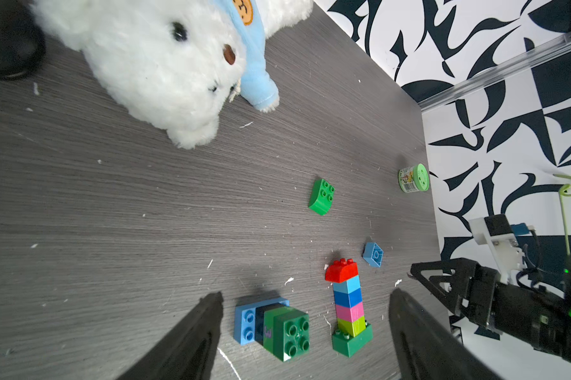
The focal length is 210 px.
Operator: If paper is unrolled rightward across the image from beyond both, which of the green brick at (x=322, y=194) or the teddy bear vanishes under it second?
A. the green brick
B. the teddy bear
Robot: A
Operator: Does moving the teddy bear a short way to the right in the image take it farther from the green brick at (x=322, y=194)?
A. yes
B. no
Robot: B
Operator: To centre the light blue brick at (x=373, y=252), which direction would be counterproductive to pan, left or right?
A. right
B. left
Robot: B
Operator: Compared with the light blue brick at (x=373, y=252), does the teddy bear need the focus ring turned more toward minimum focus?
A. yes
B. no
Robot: A
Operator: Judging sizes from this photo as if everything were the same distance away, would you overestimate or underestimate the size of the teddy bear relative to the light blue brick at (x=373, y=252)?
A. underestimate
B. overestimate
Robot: B
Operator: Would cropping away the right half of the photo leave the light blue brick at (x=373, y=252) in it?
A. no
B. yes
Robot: A
